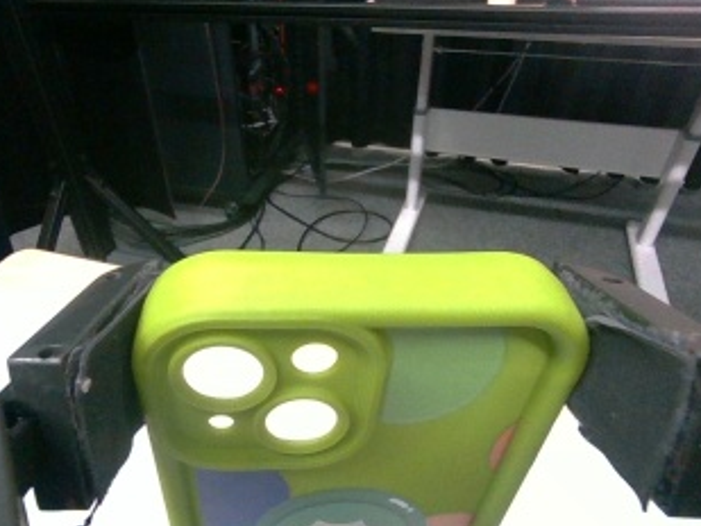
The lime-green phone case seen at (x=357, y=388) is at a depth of 3.1 in.
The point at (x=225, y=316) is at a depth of 2.8 in.
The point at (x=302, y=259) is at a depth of 3.1 in.
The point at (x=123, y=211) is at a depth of 58.5 in.
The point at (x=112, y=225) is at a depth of 63.4 in.
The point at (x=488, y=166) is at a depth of 85.3 in.
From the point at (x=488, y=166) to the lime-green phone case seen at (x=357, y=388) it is 87.0 in.
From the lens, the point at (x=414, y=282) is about 3.1 in away.
